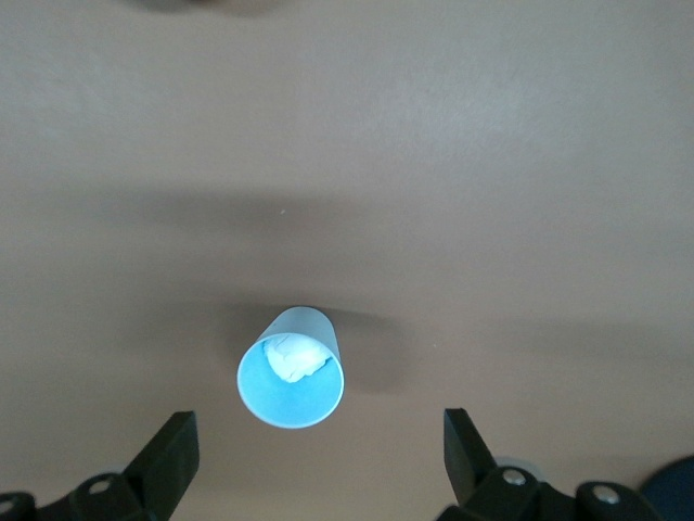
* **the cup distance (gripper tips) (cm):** 17.5
